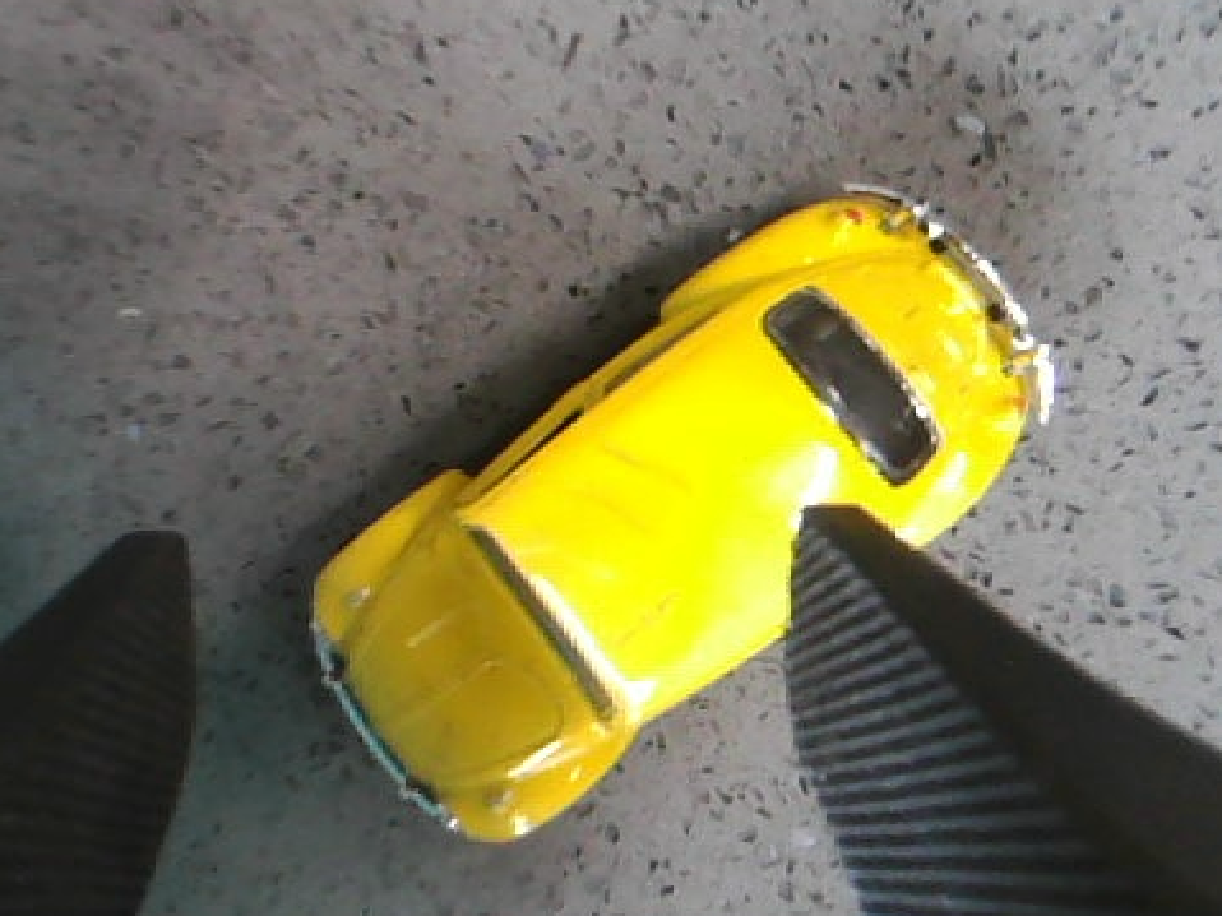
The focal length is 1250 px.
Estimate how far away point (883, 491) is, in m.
0.163
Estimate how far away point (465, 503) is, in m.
0.177
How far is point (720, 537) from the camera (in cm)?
16.0
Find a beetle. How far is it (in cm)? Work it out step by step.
Location: (559, 590)
Edges: (587, 380), (775, 635)
Size in pixels = sqrt((775 - 587)**2 + (635 - 380)**2) = 317 px
Actual size ~ 4.3 cm
Depth = focal length * actual size / size in pixels = 1250 * 4.3 / 317 = 17.0 cm
